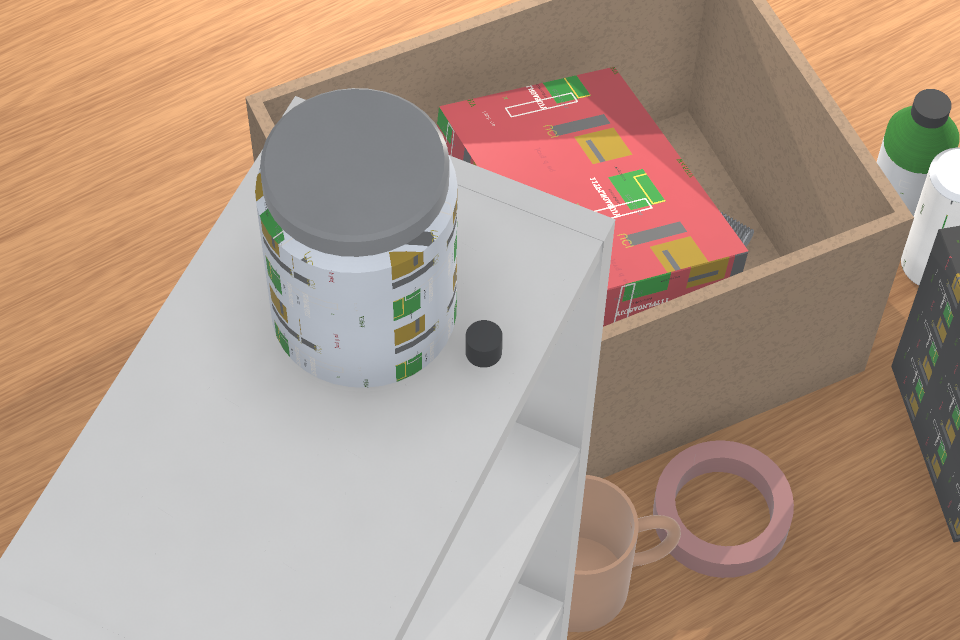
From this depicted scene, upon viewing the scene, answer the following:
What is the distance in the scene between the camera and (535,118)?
5.444 feet

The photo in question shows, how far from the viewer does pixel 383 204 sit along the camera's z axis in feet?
2.934

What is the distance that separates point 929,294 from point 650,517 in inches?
10.75

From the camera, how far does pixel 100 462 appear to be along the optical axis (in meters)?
0.968

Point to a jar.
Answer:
(359,236)

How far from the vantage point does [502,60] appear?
1.696 metres

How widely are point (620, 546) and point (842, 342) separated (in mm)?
240

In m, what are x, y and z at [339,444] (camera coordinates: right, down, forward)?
(-0.063, 0.056, 0.974)

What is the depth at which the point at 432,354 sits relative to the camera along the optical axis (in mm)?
986

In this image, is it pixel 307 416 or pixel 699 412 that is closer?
pixel 307 416

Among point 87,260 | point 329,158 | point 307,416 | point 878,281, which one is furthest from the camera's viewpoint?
point 87,260

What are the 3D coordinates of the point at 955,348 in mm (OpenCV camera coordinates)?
(349, 21, 1585)

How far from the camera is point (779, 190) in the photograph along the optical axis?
68.85 inches

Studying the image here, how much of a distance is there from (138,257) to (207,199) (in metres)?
0.080

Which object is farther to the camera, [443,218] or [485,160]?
[485,160]

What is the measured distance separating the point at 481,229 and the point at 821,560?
0.711m

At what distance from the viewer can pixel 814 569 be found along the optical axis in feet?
5.422

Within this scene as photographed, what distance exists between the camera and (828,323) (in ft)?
5.384
